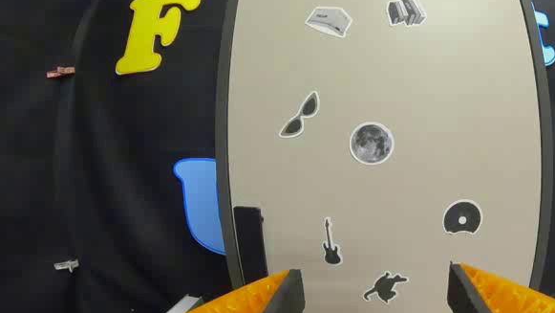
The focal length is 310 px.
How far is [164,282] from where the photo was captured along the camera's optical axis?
828 mm

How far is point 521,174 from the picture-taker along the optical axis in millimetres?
258

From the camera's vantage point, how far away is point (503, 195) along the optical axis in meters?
0.27

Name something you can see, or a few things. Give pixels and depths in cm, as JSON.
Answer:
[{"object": "cabinet door", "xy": [423, 96], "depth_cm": 29.2}, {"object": "guitar", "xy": [329, 246], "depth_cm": 32.5}, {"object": "disc", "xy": [462, 218], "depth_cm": 28.0}, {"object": "round moon", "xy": [372, 144], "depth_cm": 31.0}]

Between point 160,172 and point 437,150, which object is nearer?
point 437,150

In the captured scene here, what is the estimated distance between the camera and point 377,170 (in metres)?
0.31

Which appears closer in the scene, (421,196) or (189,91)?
(421,196)

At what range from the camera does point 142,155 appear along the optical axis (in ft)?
2.87

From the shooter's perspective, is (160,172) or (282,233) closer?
(282,233)

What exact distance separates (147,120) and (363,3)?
75.2 cm

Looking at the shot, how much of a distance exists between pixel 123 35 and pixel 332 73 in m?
0.93

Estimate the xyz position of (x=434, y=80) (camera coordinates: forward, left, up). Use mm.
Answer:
(289, -161, 92)

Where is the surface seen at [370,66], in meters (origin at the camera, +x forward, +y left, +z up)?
(0.309, -0.095, 0.110)

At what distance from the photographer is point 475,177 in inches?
10.86

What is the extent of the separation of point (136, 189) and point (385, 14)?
2.745 ft

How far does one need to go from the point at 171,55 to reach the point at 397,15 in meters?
0.77

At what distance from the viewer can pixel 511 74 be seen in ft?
0.85

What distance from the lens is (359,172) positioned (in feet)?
1.03
